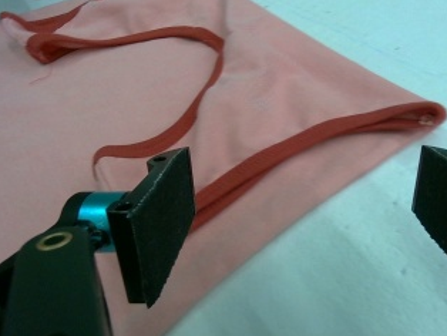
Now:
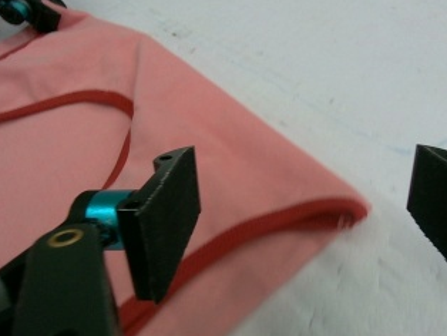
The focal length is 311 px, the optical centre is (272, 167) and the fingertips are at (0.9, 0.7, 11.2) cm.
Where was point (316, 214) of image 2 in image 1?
[401, 114]
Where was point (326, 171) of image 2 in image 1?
[403, 90]
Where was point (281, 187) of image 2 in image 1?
[361, 100]
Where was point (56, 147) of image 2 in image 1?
[152, 67]
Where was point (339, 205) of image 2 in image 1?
[422, 107]
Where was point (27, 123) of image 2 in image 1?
[125, 50]
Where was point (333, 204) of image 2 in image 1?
[416, 106]
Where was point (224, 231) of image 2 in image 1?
[311, 127]
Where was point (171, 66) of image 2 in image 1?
[251, 12]
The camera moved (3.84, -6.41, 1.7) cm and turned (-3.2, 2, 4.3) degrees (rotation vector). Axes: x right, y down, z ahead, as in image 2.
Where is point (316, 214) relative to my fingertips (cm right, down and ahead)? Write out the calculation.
In image 1: (401, 114)
Lens distortion: small
Corrected for the turn = (401, 114) rotated by (3.2, -2, -4.3) degrees = (385, 88)
Shift in y = 88 - 214 = -126 px
Pixels from centre = 88 - 167 = -79 px
Depth = (focal length * move down - pixels from centre * move ahead) / shift = (311 * (-6.41) - (-79) * 1.7) / (-126) = (-1993.51 - (-134.3)) / (-126) = -1859.21 / (-126) = 14.8 cm
Right of the camera = (x - centre x) * depth / focal length = (316 - 272) * 14.8 / 311 = 2.1 cm
Down from the camera = (y - centre y) * depth / focal length = (214 - 167) * 14.8 / 311 = 2.2 cm
From the fingertips = (right, down, depth) - fingertips = (2.1, 2.2, 14.8) - (0.9, 0.7, 11.2) = (1.2, 1.5, 3.6) cm
Between the fingers? no
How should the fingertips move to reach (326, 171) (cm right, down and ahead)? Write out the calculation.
In image 1: (403, 90)
Lens distortion: small
Corrected for the turn = (403, 90) rotated by (3.2, -2, -4.3) degrees = (386, 63)
Shift in y = 63 - 171 = -108 px
Pixels from centre = 63 - 167 = -104 px
Depth = (focal length * move down - pixels from centre * move ahead) / shift = (311 * (-6.41) - (-104) * 1.7) / (-108) = (-1993.51 - (-176.8)) / (-108) = -1816.71 / (-108) = 16.8 cm
Right of the camera = (x - centre x) * depth / focal length = (326 - 272) * 16.8 / 311 = 2.9 cm
Down from the camera = (y - centre y) * depth / focal length = (171 - 167) * 16.8 / 311 = 0.2 cm
From the fingertips = (right, down, depth) - fingertips = (2.9, 0.2, 16.8) - (0.9, 0.7, 11.2) = (2.0, -0.5, 5.6) cm
Between the fingers? no
